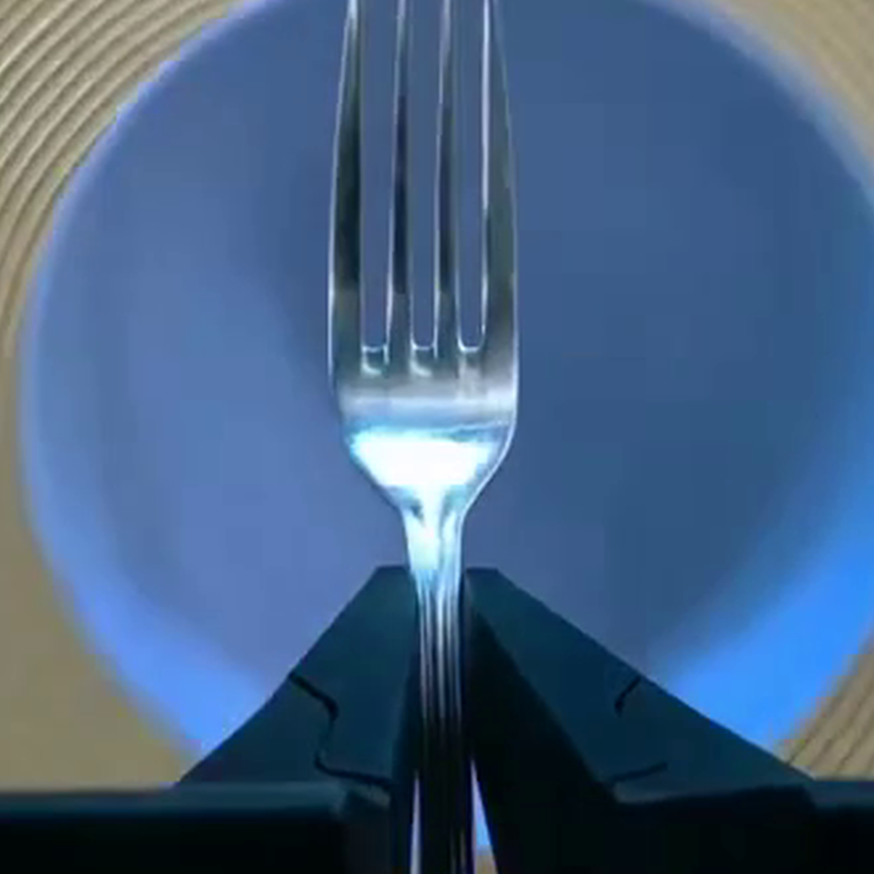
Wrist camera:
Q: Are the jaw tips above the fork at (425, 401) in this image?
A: No
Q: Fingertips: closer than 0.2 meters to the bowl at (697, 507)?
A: Yes
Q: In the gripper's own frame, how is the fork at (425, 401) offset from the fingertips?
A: Left 0.003 meters; up 0.023 meters; forward 0.010 meters
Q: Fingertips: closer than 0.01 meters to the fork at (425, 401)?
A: No
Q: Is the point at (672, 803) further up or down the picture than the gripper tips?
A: Down
